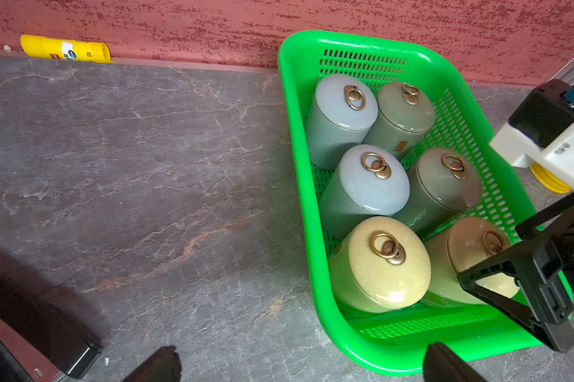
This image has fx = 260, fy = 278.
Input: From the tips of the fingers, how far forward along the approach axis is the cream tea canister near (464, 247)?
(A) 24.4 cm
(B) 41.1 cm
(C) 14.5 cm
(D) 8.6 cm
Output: (C) 14.5 cm
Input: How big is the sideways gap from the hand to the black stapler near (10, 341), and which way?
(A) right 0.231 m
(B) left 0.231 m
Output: (B) left 0.231 m
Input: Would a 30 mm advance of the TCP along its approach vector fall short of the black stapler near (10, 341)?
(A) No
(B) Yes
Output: (B) Yes
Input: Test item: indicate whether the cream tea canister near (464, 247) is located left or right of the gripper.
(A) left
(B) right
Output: (B) right
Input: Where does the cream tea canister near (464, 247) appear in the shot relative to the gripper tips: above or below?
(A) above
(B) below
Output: (A) above
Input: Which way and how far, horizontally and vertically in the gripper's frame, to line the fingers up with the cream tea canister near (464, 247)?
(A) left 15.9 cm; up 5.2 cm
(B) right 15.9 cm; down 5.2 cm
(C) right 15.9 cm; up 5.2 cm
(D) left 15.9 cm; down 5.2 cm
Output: (B) right 15.9 cm; down 5.2 cm
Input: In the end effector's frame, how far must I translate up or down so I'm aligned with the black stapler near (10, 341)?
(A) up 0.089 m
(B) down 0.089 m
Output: (B) down 0.089 m
